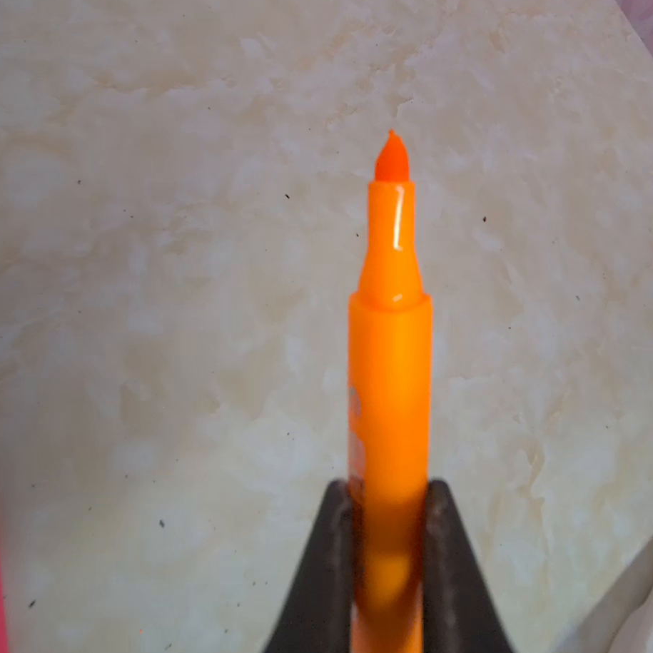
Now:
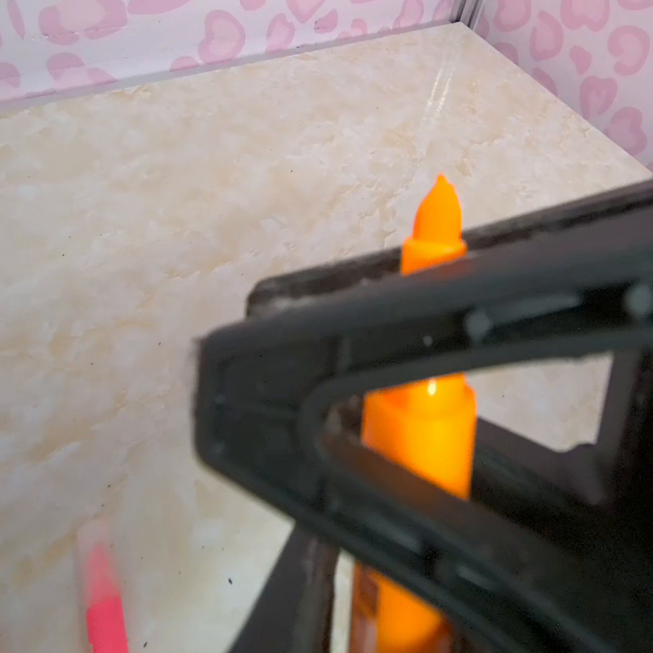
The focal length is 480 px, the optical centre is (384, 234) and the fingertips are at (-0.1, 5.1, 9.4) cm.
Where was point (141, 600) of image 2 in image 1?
[28, 542]
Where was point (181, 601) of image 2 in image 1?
[89, 545]
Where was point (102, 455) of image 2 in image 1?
out of view
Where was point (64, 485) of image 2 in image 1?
out of view
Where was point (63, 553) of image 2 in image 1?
out of view
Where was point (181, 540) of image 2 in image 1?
[95, 466]
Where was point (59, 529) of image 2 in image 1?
out of view
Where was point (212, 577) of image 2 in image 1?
[136, 517]
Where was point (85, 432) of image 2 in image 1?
out of view
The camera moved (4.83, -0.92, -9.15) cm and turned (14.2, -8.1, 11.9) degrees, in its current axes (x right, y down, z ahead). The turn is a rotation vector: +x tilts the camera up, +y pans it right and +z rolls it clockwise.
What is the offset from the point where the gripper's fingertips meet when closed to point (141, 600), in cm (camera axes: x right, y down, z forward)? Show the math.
In image 1: (28, 542)
Lens distortion: small
Without the rotation = (28, 542) rotated by (-14.2, 8.1, -11.9) degrees = (146, 781)
Shift in y = 781 - 600 = 181 px
Pixels from centre = 781 - 234 = 547 px
Depth = (focal length * move down - pixels from centre * move ahead) / shift = (480 * (-0.92) - 547 * (-9.15)) / 181 = (-441.6 - (-5005.05)) / 181 = 4563.45 / 181 = 25.2 cm
Right of the camera: about -12.7 cm
Down from the camera: about 18.0 cm
Offset = (right, down, depth) - fingertips = (-12.7, 18.0, 25.2) - (-0.1, 5.1, 9.4) = (-12.6, 12.9, 15.8) cm
Would the fingertips close on that exact spot? no
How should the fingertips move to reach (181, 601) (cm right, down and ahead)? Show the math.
In image 1: (89, 545)
Lens distortion: small
Without the rotation = (89, 545) rotated by (-14.2, 8.1, -11.9) degrees = (211, 778)
Shift in y = 778 - 601 = 177 px
Pixels from centre = 778 - 234 = 544 px
Depth = (focal length * move down - pixels from centre * move ahead) / shift = (480 * (-0.92) - 544 * (-9.15)) / 177 = (-441.6 - (-4977.6)) / 177 = 4536 / 177 = 25.6 cm
Right of the camera: about -10.8 cm
Down from the camera: about 18.3 cm
Offset = (right, down, depth) - fingertips = (-10.8, 18.3, 25.6) - (-0.1, 5.1, 9.4) = (-10.7, 13.2, 16.2) cm
Would the fingertips close on that exact spot? no
